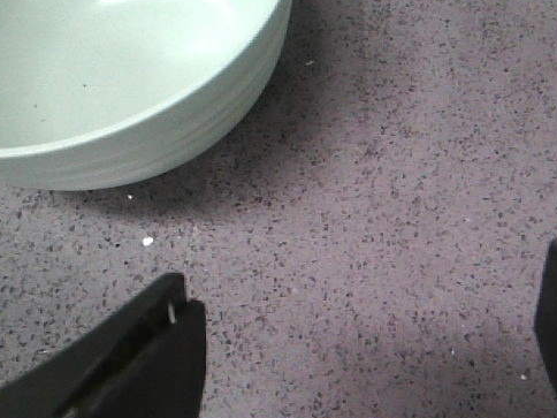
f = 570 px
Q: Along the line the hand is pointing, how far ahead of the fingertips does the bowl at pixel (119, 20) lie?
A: Something like 23.5 centimetres.
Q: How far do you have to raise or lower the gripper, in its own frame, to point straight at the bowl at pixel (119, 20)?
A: Go 2.8 centimetres up.
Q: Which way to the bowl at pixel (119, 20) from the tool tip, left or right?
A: Left for the bowl at pixel (119, 20).
